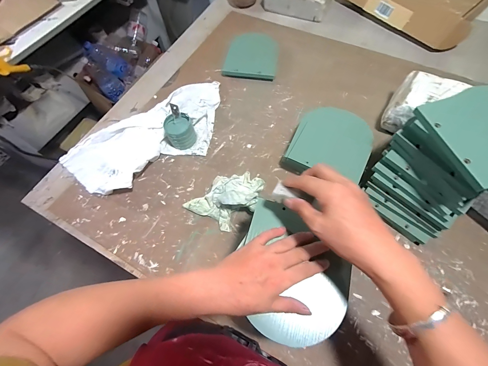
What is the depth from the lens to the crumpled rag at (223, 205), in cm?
48.7
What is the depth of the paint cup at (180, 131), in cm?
56.3
